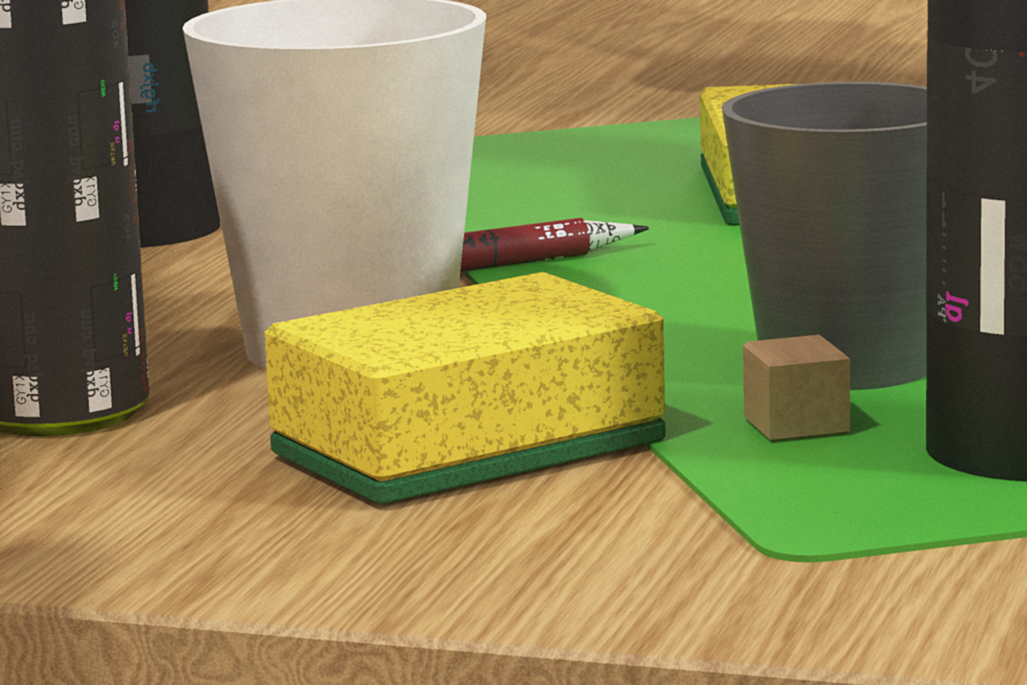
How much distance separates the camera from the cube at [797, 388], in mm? About 901 mm
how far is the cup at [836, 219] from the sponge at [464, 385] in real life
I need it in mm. About 131 mm
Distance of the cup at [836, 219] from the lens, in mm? About 930 mm
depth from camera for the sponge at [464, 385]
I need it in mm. About 867 mm
